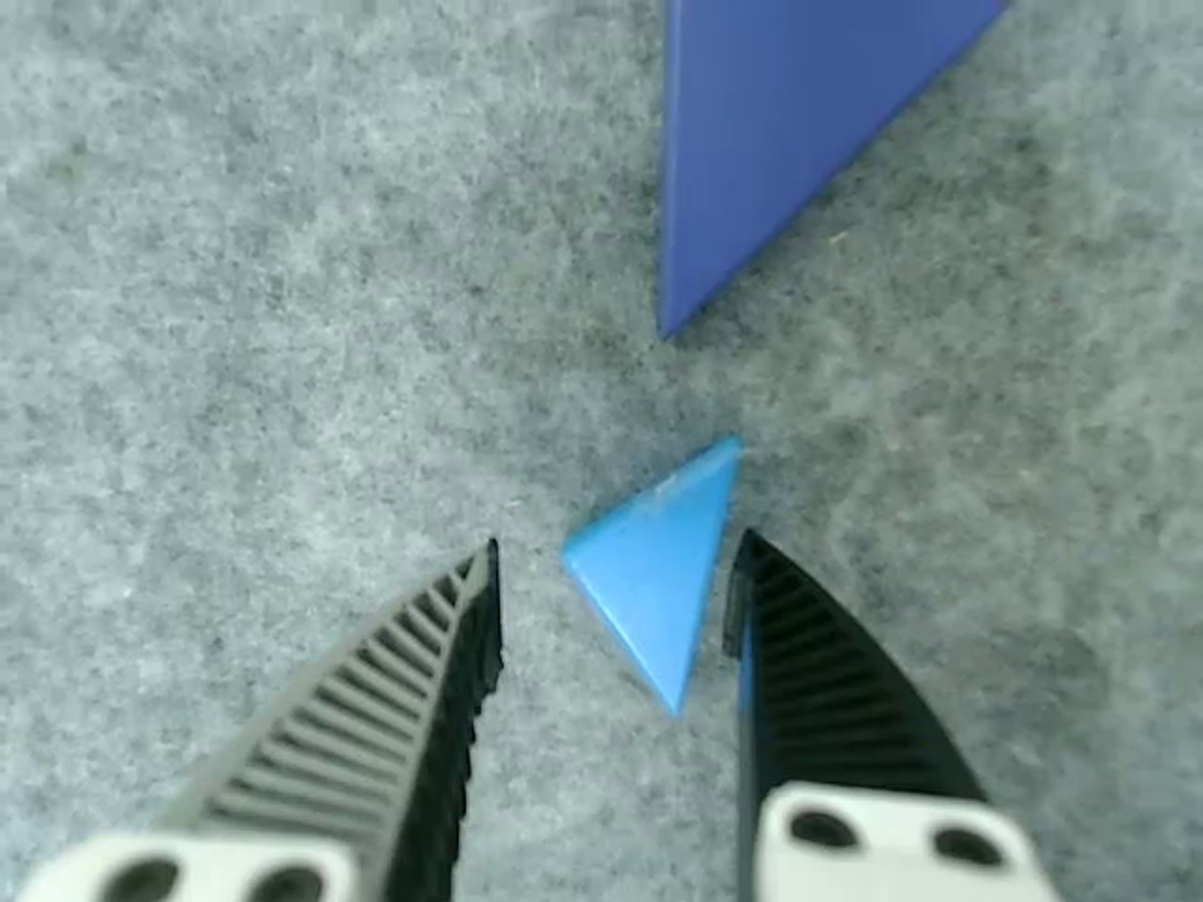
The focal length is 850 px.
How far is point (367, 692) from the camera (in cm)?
9.5
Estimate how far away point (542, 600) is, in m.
0.148
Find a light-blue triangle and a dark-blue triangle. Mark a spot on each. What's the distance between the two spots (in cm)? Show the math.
Light-blue triangle: at (655, 564), depth: about 13.8 cm
Dark-blue triangle: at (790, 115), depth: about 12.2 cm
Gap in the image plane: about 6.9 cm
Depth gap = 13.8 - 12.2 = 1.6 cm
Straight-line distance = sqrt(gap in the image plane^2 + depth gap^2) = sqrt(6.9^2 + 1.6^2) = 7.1 cm
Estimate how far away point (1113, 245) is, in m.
0.135
